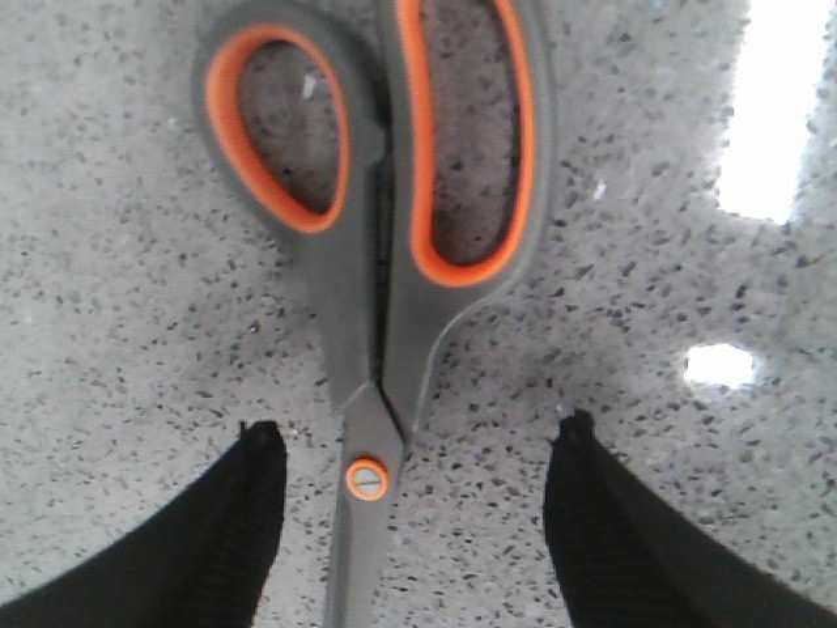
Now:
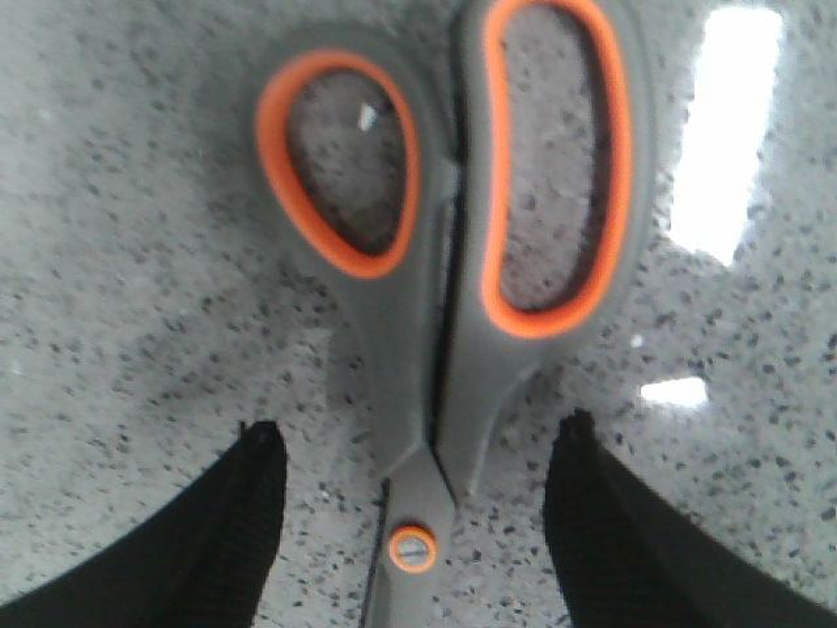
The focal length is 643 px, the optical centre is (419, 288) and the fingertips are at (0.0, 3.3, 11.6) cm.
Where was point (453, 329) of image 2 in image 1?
[390, 279]
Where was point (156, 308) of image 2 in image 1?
[140, 262]
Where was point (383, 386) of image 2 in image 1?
[333, 331]
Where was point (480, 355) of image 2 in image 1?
[414, 302]
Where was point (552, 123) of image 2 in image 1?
[472, 89]
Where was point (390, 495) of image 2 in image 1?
[346, 430]
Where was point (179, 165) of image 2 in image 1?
[151, 134]
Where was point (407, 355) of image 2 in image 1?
[351, 302]
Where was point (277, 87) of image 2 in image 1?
[223, 59]
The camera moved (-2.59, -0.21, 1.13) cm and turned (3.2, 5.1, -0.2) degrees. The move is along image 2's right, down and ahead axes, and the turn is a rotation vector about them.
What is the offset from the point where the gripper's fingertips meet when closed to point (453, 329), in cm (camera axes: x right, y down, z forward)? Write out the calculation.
Match in image 1: (390, 279)
Lens distortion: small
Corrected for the turn = (390, 279) rotated by (-3.2, -5.1, 0.2) degrees = (332, 315)
Shift in x = 332 - 453 = -121 px
Pixels from centre = 332 - 419 = -87 px
Depth = (focal length × move right - pixels from centre × move ahead) / shift = (643 × (-2.59) - (-87) × 1.13) / (-121) = (-1665.37 - (-98.31)) / (-121) = -1567.06 / (-121) = 13.0 cm
Right of the camera = (x - centre x) × depth / focal length = (453 - 419) × 13.0 / 643 = 0.7 cm
Down from the camera = (y - centre y) × depth / focal length = (329 - 288) × 13.0 / 643 = 0.8 cm
Offset = (right, down, depth) - fingertips = (0.7, 0.8, 13.0) - (0.0, 3.3, 11.6) = (0.7, -2.5, 1.4) cm
Between the fingers? no
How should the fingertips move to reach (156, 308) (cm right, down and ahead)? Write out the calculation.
Match in image 1: (140, 262)
Lens distortion: small
Corrected for the turn = (140, 262) rotated by (-3.2, -5.1, 0.2) degrees = (69, 296)
Shift in x = 69 - 156 = -87 px
Pixels from centre = 69 - 419 = -350 px
Depth = (focal length × move right - pixels from centre × move ahead) / shift = (643 × (-2.59) - (-350) × 1.13) / (-87) = (-1665.37 - (-395.5)) / (-87) = -1269.87 / (-87) = 14.6 cm
Right of the camera = (x - centre x) × depth / focal length = (156 - 419) × 14.6 / 643 = -6.0 cm
Down from the camera = (y - centre y) × depth / focal length = (308 - 288) × 14.6 / 643 = 0.5 cm
Offset = (right, down, depth) - fingertips = (-6.0, 0.5, 14.6) - (0.0, 3.3, 11.6) = (-6.0, -2.8, 3.0) cm
Between the fingers? no
